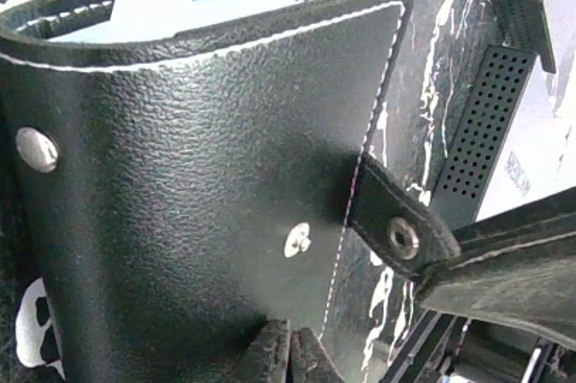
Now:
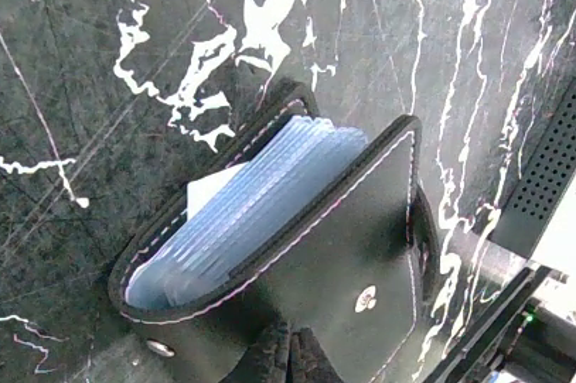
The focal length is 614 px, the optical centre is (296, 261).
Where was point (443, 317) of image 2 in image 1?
[383, 317]
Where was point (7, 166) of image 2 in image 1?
out of view
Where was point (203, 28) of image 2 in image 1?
out of view
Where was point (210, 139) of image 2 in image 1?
hidden
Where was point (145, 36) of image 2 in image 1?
out of view
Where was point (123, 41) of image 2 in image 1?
out of view
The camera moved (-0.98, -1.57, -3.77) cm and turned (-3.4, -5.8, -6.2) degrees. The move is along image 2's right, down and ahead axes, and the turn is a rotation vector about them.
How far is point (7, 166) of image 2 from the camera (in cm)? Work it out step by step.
In image 1: out of view, so can't triangulate
Estimated depth ≈ 10.2 cm
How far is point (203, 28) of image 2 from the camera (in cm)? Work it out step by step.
In image 1: out of view, so can't triangulate
Estimated depth ≈ 12.0 cm
